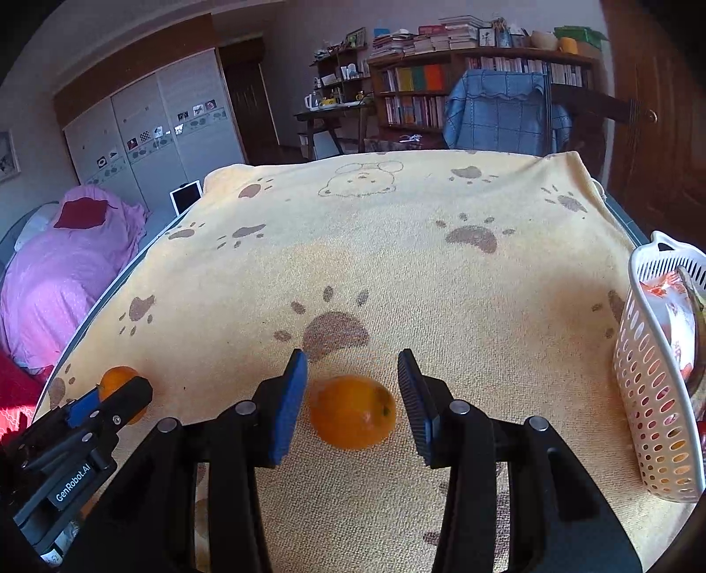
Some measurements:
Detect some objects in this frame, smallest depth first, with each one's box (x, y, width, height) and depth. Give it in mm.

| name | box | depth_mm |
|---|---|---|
| blue plaid cloth | [443, 70, 128, 86] | 926 |
| book | [424, 64, 21, 26] | 1255 |
| book | [411, 66, 17, 25] | 1390 |
| book | [397, 67, 16, 24] | 1433 |
| wooden desk | [295, 102, 80, 58] | 2025 |
| wooden bookshelf | [310, 45, 59, 57] | 2073 |

